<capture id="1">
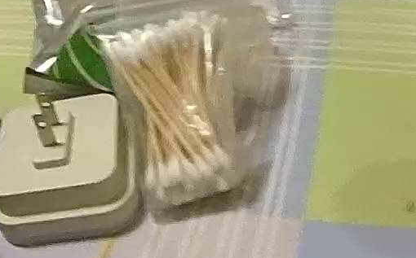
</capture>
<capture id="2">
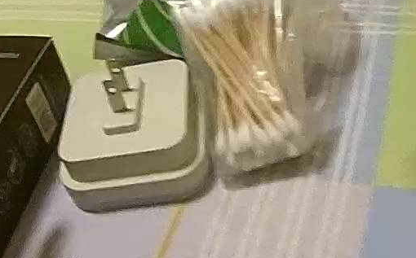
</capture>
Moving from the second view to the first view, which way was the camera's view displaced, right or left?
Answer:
Right
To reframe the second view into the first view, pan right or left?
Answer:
Right
